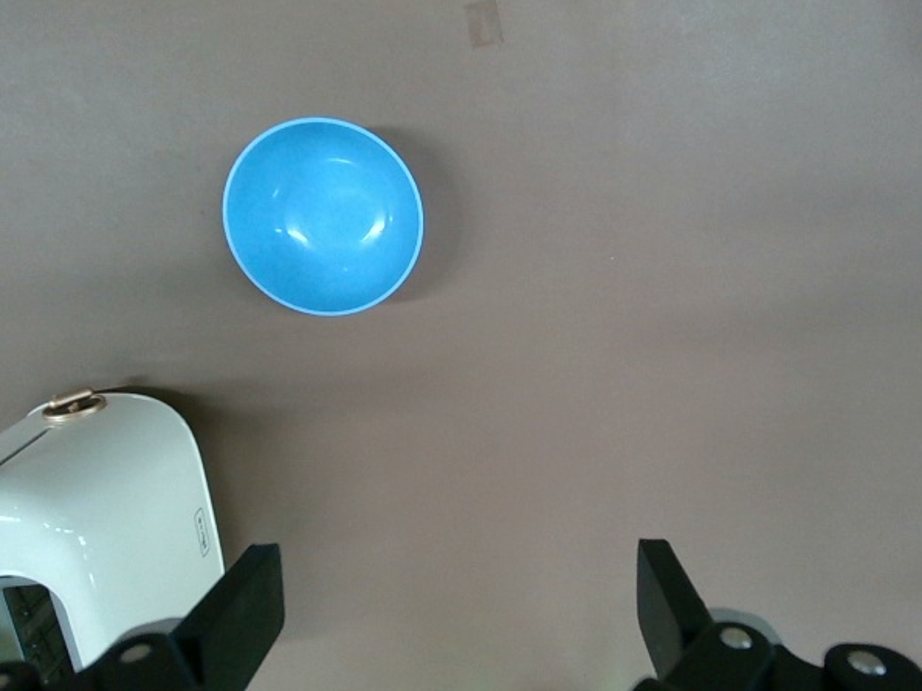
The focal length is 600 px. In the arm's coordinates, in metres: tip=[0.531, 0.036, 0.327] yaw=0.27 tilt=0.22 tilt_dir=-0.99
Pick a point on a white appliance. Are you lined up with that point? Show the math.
White appliance: at (109, 524)
Going straight down, the gripper lands at: (458, 280)
Gap right in the picture ≈ -0.225 m
Gap up in the picture ≈ -0.118 m
Picture right, in the arm's axes = (cos(yaw), sin(yaw)) = (cos(0.27), sin(0.27)) = (0.964, 0.267)
Picture up, in the arm's axes = (-sin(yaw), cos(yaw)) = (-0.267, 0.964)
Move = gap right × picture right + gap up × picture up = -0.225 × (0.964, 0.267) + (-0.118) × (-0.267, 0.964) = (-0.185, -0.174) m
Target = tip + move = (0.531, 0.036) + (-0.185, -0.174) = (0.346, -0.138) m
Length of the move = √((-0.185)² + (-0.174)²) = 0.254 m
Lined up (within 0.02 m)? 0.254 ≥ 0.02, so no
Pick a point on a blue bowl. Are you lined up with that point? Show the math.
Blue bowl: at (321, 202)
Going straight down, the gripper lands at: (458, 280)
Gap right in the picture ≈ -0.099 m
Gap up in the picture ≈ 0.066 m
Picture right, in the arm's axes = (cos(yaw), sin(yaw)) = (cos(0.27), sin(0.27)) = (0.964, 0.267)
Picture up, in the arm's axes = (-sin(yaw), cos(yaw)) = (-0.267, 0.964)
Move = gap right × picture right + gap up × picture up = -0.099 × (0.964, 0.267) + 0.066 × (-0.267, 0.964) = (-0.113, 0.037) m
Target = tip + move = (0.531, 0.036) + (-0.113, 0.037) = (0.418, 0.073) m
Length of the move = √((-0.113)² + 0.037²) = 0.119 m
Lined up (within 0.02 m)? 0.119 ≥ 0.02, so no
